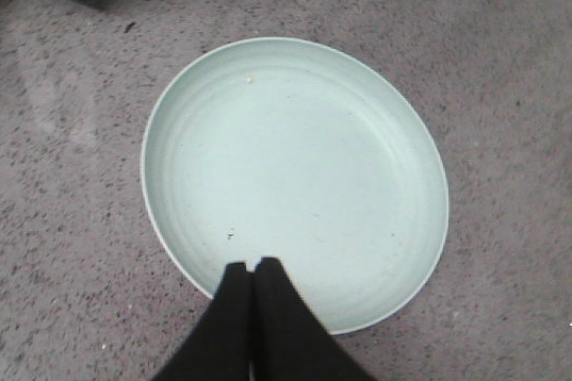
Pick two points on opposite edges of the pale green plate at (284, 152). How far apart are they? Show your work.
Actual size ≈ 20.4 cm
Opposite edges: (145, 134), (447, 225)
Size in the image = √((447 - 145)² + (225 - 134)²) = 315 px
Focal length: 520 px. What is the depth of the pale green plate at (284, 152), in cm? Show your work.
Distance from the camera = focal length · actual size / size in the image = 520 · 20.4 / 315 = 33.7 cm
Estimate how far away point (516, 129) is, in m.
0.43
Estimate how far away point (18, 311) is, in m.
0.28
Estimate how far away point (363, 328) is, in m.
0.30
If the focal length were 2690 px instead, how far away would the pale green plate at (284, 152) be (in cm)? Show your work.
Distance from the camera = focal length · actual size / size in the image = 2690 · 20.4 / 315 = 174.2 cm
